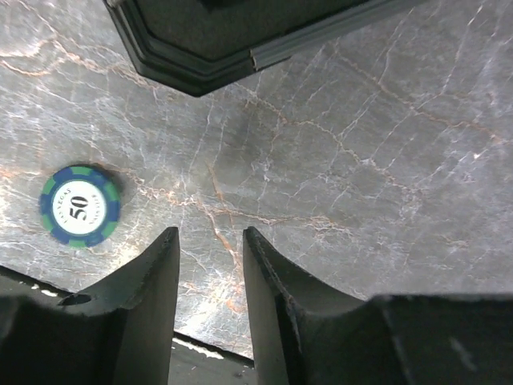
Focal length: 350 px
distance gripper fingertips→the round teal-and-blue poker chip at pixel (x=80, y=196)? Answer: about 69 millimetres
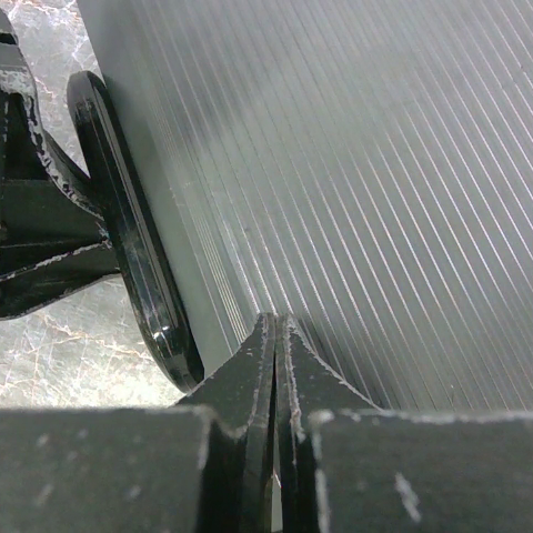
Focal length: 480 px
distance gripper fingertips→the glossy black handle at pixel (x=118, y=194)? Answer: about 75 millimetres
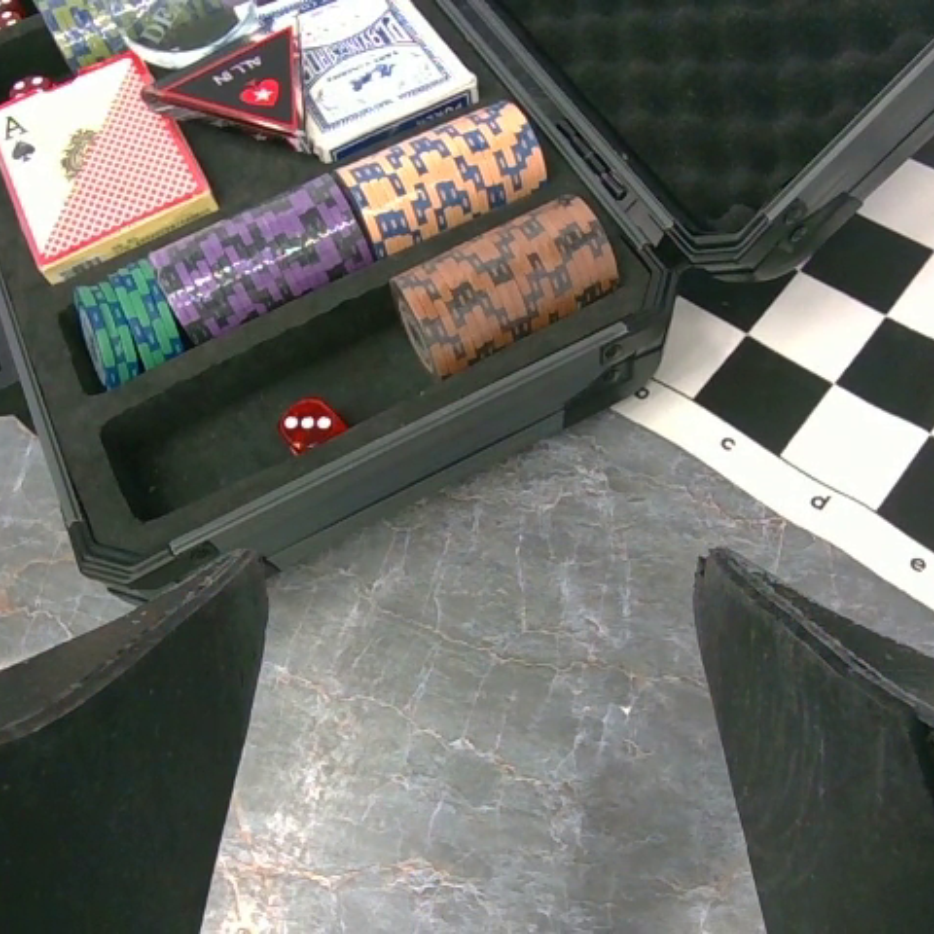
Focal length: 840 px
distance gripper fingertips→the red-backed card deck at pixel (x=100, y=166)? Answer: about 246 millimetres
